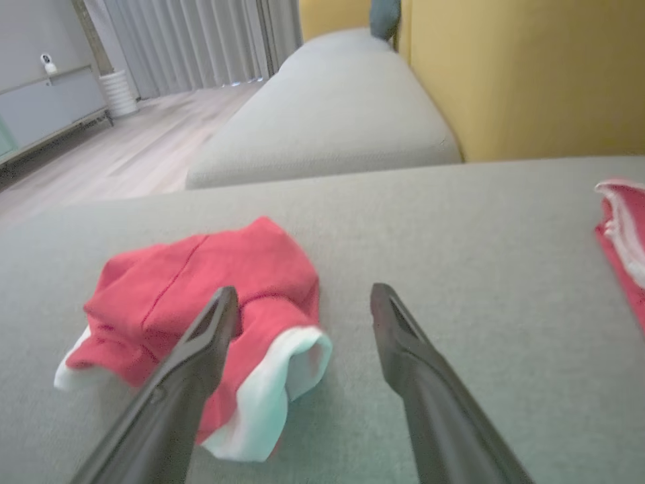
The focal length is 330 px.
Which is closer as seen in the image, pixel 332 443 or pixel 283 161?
pixel 332 443

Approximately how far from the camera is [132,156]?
6.579 feet

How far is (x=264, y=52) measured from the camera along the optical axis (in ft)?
11.223

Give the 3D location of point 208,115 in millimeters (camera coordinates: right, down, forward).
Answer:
(-882, -977, 2578)

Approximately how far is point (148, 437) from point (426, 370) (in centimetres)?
5.9

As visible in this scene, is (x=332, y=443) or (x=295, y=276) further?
(x=295, y=276)

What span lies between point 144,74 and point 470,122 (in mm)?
4097

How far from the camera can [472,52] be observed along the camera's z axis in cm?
60.4

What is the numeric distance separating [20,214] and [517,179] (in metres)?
2.079

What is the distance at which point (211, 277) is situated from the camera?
179 millimetres

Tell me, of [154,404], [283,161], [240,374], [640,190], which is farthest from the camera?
[283,161]

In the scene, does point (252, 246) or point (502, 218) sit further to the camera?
point (502, 218)

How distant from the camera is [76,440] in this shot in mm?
194

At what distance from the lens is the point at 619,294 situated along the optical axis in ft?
0.760

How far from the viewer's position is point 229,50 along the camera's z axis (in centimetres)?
345.4

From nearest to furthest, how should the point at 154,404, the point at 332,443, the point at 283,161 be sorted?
the point at 154,404
the point at 332,443
the point at 283,161

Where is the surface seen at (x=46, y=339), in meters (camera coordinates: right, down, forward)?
(-0.244, 0.085, 0.265)

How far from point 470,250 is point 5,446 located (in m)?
0.379

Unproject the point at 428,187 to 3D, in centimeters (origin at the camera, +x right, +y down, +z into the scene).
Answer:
(11.9, -6.0, 38.7)

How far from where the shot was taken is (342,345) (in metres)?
0.223

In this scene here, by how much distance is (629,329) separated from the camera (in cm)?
21.0

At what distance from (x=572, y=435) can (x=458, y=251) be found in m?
0.149

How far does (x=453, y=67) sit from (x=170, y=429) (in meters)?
0.822
